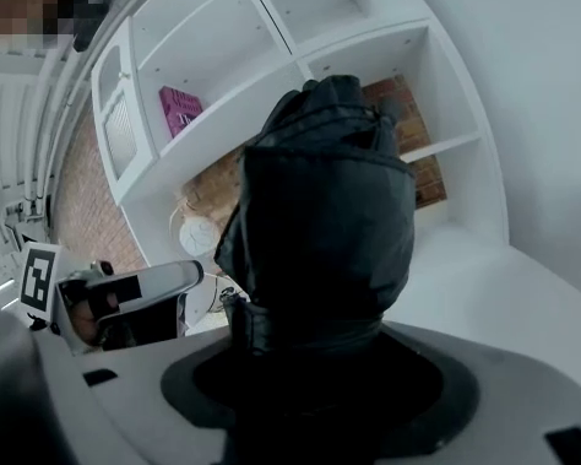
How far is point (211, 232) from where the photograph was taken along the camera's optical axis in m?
0.624

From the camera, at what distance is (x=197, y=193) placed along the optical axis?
33.31 inches

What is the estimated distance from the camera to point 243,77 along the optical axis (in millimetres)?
551

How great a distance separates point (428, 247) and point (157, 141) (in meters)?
0.820

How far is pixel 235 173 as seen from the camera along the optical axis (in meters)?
0.753

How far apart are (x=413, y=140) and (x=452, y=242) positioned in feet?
1.098

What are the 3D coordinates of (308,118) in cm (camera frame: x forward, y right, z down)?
(7.0, 0.6, -4.7)

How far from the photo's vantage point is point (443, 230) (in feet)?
1.484

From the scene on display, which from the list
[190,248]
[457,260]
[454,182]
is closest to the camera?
[457,260]

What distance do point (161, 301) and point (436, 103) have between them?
0.637 metres

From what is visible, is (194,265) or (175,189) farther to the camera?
(175,189)

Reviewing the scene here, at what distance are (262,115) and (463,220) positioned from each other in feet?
2.191

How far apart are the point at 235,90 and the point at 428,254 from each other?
0.604 m

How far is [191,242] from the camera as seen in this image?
0.592 meters

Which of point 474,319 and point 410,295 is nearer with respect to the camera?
point 474,319

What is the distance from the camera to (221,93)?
1.947 feet

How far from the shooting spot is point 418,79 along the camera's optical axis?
1.115 feet

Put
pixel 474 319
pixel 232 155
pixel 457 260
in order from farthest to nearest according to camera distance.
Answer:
pixel 232 155 → pixel 457 260 → pixel 474 319

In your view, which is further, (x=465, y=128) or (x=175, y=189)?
(x=175, y=189)

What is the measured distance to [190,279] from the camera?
16.3cm

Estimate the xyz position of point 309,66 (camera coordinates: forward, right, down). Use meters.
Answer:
(0.291, 0.028, -0.325)

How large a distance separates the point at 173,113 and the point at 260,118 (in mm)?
286

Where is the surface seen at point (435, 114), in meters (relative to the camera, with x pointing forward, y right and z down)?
(0.352, 0.374, -0.319)
